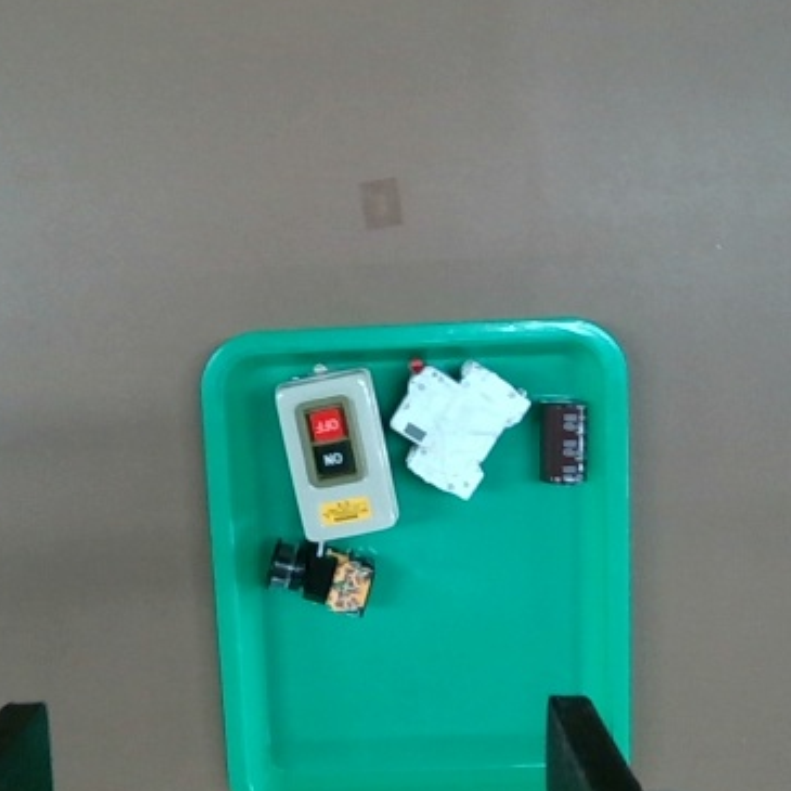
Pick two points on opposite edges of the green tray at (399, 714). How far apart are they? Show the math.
Physical size ≈ 26.4 cm
Edges: (214, 584), (628, 567)
Size in pixels = √((628 − 214)² + (584 − 567)²) = 414 px
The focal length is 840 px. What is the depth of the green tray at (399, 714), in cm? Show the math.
Depth = focal length × physical size ÷ size in pixels = 840 × 26.4 ÷ 414 = 53.6 cm
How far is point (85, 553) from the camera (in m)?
0.570
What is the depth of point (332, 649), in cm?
57.0
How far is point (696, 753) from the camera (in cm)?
57.3
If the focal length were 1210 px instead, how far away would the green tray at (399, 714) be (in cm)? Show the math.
Depth = focal length × physical size ÷ size in pixels = 1210 × 26.4 ÷ 414 = 77.2 cm
